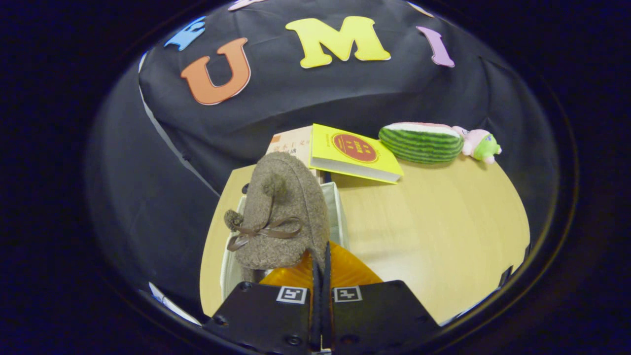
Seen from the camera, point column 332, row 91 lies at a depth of 0.523 m.
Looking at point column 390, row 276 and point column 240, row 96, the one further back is point column 240, row 96.
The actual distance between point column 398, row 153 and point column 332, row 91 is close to 0.360 m.
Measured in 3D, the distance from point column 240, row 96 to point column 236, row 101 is 0.032 m.
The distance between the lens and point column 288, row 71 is 0.447 m.
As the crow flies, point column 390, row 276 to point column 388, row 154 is 0.402 m.
